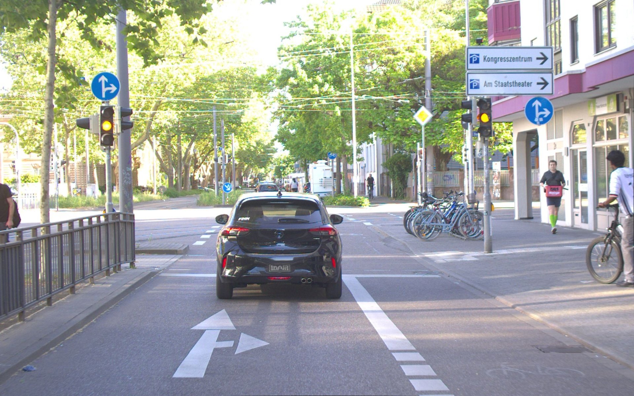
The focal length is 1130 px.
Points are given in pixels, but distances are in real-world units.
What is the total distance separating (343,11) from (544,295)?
5394cm

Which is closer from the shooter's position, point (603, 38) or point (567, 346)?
point (567, 346)

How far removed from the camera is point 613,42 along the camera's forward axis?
28.4 m

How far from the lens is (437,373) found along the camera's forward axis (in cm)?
942

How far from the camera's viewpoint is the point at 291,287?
1430cm

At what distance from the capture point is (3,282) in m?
10.8

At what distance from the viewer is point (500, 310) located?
46.9 ft

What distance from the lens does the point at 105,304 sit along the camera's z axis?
1392 cm

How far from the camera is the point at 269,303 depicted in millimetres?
15145

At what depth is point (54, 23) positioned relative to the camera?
681 inches

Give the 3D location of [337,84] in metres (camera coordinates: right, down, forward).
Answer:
(1.37, -6.38, 66.63)

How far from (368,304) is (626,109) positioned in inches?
534

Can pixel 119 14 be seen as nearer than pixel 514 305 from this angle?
No

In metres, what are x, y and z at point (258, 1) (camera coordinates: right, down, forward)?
(-0.84, -2.82, 16.67)

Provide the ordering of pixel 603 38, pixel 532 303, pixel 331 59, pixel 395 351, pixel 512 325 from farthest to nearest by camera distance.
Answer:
1. pixel 331 59
2. pixel 603 38
3. pixel 532 303
4. pixel 512 325
5. pixel 395 351

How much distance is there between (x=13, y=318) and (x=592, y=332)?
589 cm

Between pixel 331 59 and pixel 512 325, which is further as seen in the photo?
pixel 331 59

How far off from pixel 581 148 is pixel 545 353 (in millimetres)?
21592

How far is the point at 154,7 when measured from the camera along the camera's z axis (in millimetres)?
17327

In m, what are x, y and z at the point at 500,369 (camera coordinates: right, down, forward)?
(1.58, 1.48, 9.60)

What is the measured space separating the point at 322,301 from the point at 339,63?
51.9 meters

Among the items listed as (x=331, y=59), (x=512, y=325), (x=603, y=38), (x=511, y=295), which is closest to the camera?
(x=512, y=325)

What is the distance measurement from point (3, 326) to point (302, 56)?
2265 inches
